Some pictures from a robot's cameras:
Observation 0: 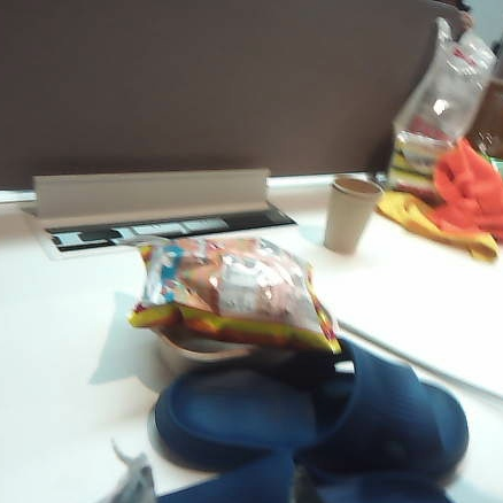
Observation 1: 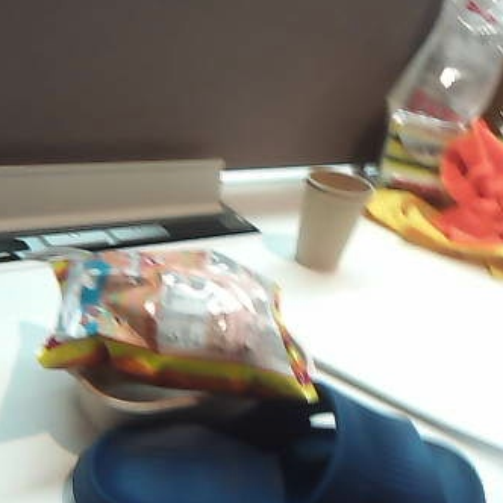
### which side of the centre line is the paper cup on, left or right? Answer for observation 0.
right

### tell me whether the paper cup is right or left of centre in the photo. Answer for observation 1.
right

